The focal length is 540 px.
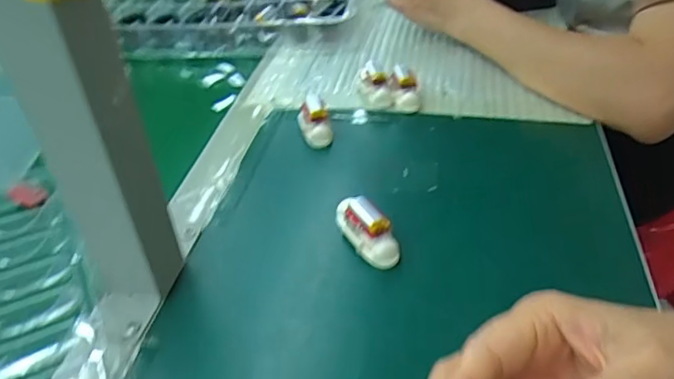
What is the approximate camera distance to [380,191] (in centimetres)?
41.7

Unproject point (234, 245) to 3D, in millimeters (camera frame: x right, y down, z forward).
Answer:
(-72, 40, 383)

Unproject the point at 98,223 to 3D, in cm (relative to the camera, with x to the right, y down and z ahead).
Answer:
(-13.3, 1.9, 30.1)

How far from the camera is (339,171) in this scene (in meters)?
0.441

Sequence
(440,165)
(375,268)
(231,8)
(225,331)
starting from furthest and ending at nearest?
(231,8) → (440,165) → (375,268) → (225,331)

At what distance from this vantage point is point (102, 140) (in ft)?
0.891

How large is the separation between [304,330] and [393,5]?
1.411ft

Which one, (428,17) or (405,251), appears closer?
(405,251)

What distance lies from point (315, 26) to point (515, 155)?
27.8 centimetres

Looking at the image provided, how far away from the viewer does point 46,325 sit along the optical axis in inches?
12.92

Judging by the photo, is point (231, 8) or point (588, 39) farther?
point (231, 8)

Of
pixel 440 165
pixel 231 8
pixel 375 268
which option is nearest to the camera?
pixel 375 268

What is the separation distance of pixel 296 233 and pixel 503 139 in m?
0.204

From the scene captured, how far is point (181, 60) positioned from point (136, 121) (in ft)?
1.166

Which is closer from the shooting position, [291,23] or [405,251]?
[405,251]

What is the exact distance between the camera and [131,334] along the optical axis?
32.3 centimetres

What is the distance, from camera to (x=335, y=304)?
1.108ft

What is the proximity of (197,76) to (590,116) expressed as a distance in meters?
0.432

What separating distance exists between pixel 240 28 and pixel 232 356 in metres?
0.424

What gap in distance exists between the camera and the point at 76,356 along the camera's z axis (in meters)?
0.311

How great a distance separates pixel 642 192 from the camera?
2.423 feet

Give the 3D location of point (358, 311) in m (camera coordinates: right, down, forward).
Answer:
(0.013, 0.075, 0.333)

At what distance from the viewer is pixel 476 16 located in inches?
21.59
